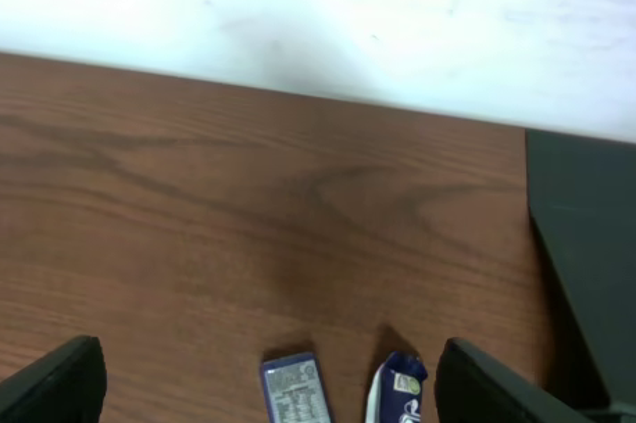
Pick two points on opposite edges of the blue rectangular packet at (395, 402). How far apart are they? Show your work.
Actual size ≈ 3.3 cm
Opposite edges: (368, 399), (419, 406)
Size in pixels = √((419 − 368)² + (406 − 399)²) = 51 px
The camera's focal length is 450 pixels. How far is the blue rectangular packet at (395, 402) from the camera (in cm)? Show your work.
Distance from the camera = focal length × actual size ÷ size in pixels = 450 × 3.3 ÷ 51 = 29.1 cm
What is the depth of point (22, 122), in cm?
42.7
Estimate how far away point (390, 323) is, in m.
0.34
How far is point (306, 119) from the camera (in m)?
0.42
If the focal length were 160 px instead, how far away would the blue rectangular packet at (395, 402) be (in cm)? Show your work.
Distance from the camera = focal length × actual size ÷ size in pixels = 160 × 3.3 ÷ 51 = 10.4 cm
